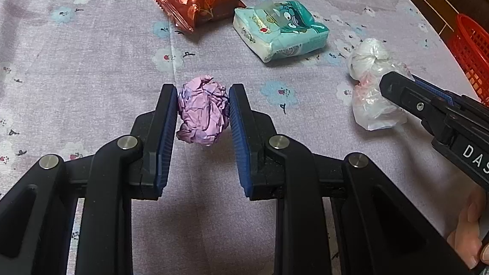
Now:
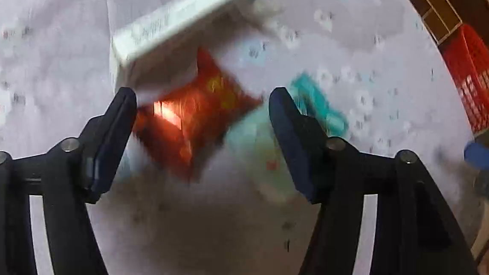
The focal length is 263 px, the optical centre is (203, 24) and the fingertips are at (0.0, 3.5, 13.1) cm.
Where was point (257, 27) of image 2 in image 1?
out of view
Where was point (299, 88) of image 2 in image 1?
[289, 3]
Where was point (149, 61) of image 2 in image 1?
out of view
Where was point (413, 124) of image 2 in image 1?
[402, 63]
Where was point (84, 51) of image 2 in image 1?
out of view
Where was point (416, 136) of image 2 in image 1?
[404, 70]
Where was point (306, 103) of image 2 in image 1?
[294, 11]
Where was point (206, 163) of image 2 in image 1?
[221, 32]
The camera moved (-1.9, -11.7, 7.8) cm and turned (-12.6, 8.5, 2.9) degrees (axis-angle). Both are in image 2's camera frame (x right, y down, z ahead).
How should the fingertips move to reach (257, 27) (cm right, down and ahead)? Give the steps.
In image 1: out of view, so can't triangulate
Estimated depth ≈ 20.9 cm
Right of the camera = (x - centre x) * depth / focal length = (257 - 203) * 20.9 / 263 = 4.3 cm
Down from the camera = (y - centre y) * depth / focal length = (27 - 24) * 20.9 / 263 = 0.2 cm
From the fingertips = (right, down, depth) - fingertips = (4.3, 0.2, 20.9) - (0.0, 3.5, 13.1) = (4.3, -3.3, 7.8) cm
Between the fingers? no
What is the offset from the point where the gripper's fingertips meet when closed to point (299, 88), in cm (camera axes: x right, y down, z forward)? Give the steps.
In image 1: (289, 3)
Lens distortion: small
With the camera's turn undone = (289, 3) rotated by (12.6, -8.5, -2.9) degrees = (248, -59)
Disparity in y = -59 - 88 = -147 px
Pixels from centre = -59 - 24 = -83 px
Depth = (focal length * move down - pixels from centre * move ahead) / disparity = (263 * (-11.7) - (-83) * 7.8) / (-147) = (-3077.1 - (-647.4)) / (-147) = -2429.7 / (-147) = 16.5 cm
Right of the camera ≈ 6.4 cm
Down from the camera ≈ 4.3 cm
From the fingertips = (right, down, depth) - fingertips = (6.4, 4.3, 16.5) - (0.0, 3.5, 13.1) = (6.4, 0.8, 3.4) cm
Between the fingers? no
